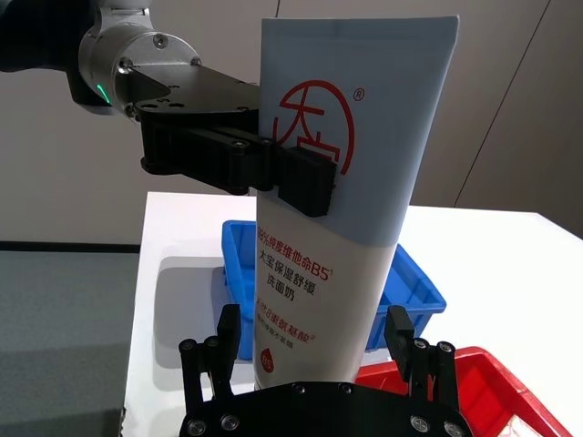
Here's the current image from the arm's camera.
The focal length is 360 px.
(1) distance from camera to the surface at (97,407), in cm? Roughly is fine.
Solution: ~93 cm.
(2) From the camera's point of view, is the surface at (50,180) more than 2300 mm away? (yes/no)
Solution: No.
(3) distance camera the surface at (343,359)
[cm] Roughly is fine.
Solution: ~14 cm.
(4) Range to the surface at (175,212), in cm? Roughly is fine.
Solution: ~61 cm.
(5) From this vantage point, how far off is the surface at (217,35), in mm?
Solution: ~1142 mm.
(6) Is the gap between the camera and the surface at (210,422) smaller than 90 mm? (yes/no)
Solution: No.
